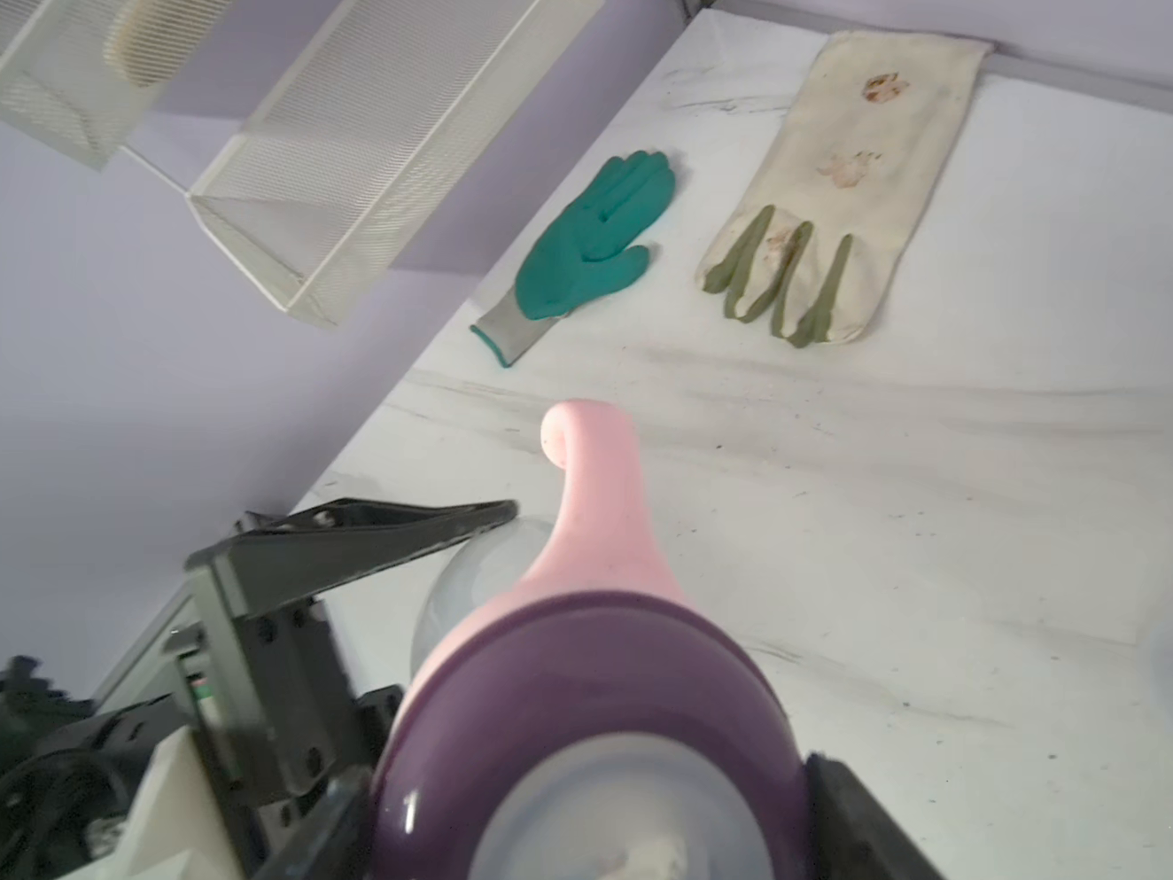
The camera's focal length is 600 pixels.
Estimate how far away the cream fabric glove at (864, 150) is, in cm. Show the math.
Physical size ~ 23.9 cm
Opposite edges: (771, 317), (930, 35)
Size in the image = sqrt((930 - 771)**2 + (317 - 35)**2) = 324 px
Distance = focal length * physical size / size in the image = 600 * 23.9 / 324 = 44.3 cm
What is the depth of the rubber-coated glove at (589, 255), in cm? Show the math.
Physical size ~ 21.9 cm
Opposite edges: (498, 356), (670, 167)
Size in the image = sqrt((670 - 498)**2 + (356 - 167)**2) = 256 px
Distance = focal length * physical size / size in the image = 600 * 21.9 / 256 = 51.3 cm
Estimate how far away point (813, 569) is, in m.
0.37
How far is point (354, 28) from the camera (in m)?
0.46
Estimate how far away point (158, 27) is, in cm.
31.4
